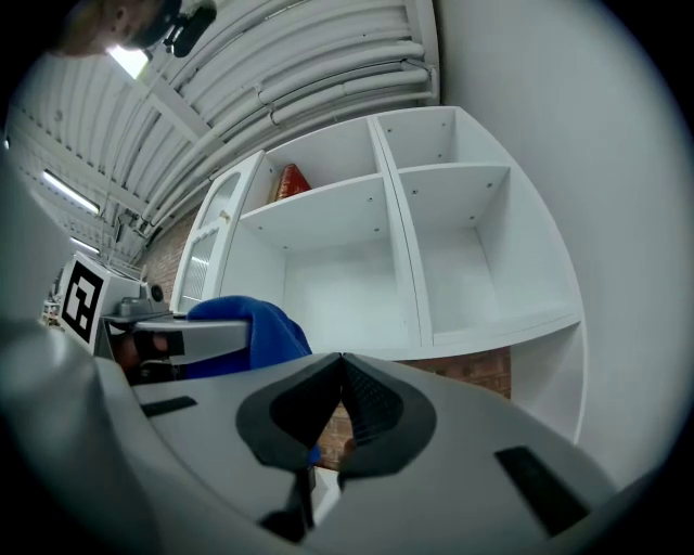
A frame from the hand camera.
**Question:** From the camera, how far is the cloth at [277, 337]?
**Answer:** 13.2 cm

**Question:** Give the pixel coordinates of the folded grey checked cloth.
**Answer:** I don't see the folded grey checked cloth anywhere in the frame.

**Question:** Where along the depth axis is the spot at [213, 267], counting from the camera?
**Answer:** 33.3 cm

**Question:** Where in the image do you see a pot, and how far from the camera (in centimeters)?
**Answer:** The camera can't see the pot from here.

